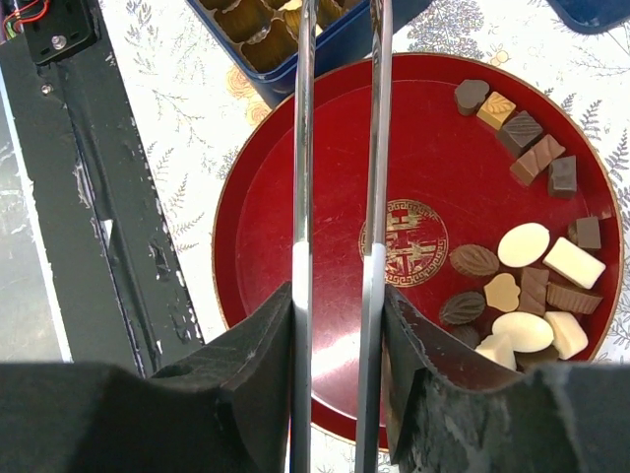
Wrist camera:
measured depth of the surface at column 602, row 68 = 32.7 centimetres
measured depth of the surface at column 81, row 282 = 39.6 centimetres
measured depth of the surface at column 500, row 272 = 30.7 centimetres
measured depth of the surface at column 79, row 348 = 38.4 centimetres
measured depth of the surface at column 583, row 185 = 30.0 centimetres
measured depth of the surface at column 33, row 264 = 41.1 centimetres
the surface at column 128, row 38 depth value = 44.0 centimetres
